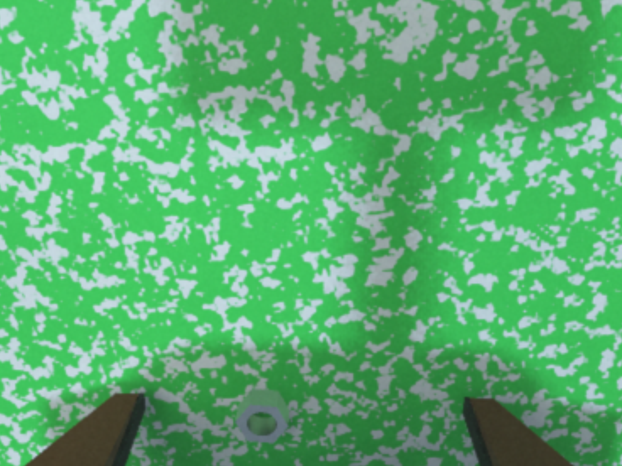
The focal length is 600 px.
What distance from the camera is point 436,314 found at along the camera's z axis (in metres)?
0.123

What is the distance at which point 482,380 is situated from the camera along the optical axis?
13.0cm

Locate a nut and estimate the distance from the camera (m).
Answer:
(259, 424), 0.134 m

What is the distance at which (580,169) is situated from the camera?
0.109 meters

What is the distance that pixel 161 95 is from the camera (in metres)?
0.104

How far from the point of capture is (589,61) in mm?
101

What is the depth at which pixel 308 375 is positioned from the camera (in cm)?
13.0

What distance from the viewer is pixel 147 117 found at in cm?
10.6

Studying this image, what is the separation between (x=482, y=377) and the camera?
0.427 feet
